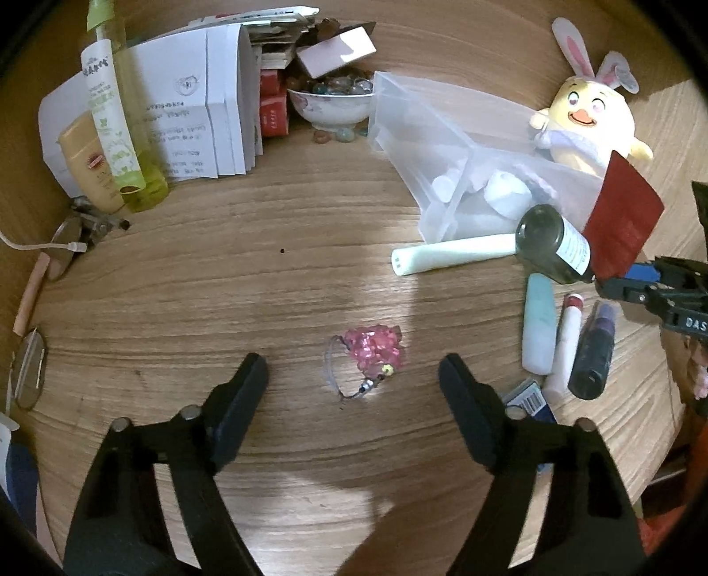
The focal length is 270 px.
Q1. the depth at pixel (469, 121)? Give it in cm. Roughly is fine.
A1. 25 cm

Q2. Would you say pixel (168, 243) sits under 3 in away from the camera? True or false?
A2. false

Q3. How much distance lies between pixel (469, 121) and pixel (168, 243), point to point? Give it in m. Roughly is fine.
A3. 0.32 m

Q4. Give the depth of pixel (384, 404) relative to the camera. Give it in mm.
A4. 117 mm

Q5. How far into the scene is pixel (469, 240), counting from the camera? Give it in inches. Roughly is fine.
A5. 6 in

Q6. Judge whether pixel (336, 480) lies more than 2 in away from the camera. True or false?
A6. true

